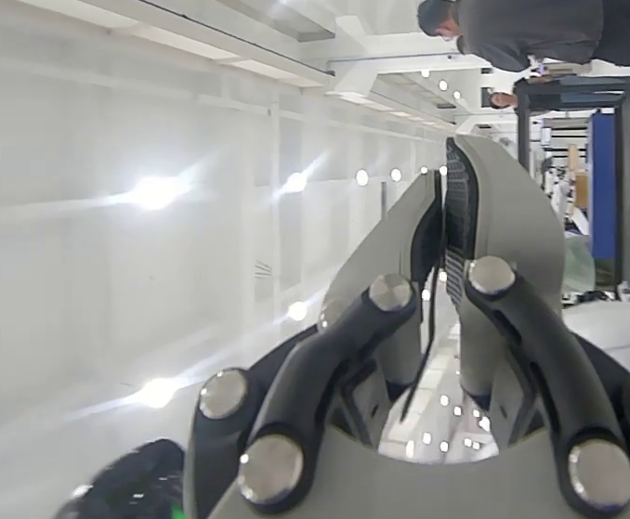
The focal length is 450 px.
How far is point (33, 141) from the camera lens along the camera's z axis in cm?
280.6

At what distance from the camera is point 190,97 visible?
339.2 cm

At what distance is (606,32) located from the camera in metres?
1.494

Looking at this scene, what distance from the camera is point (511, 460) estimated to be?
0.212 ft

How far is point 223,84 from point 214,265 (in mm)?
1416

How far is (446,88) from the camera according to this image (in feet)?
17.473

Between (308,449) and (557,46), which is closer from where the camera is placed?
(308,449)

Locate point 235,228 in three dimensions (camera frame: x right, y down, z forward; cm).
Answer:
(-60.4, -24.5, 385.9)

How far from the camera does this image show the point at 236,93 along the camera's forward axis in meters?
3.660

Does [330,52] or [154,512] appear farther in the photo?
[330,52]

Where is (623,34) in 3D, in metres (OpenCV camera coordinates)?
(1.241, -0.892, 1.462)

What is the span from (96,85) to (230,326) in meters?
2.029

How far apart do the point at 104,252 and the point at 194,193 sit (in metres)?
0.709

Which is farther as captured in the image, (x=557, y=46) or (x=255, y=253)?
(x=255, y=253)

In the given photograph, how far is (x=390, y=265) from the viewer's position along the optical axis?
0.330 feet

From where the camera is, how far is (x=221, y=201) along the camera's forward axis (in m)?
3.722

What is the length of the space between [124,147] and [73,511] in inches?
116.27

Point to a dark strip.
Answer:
(431, 341)
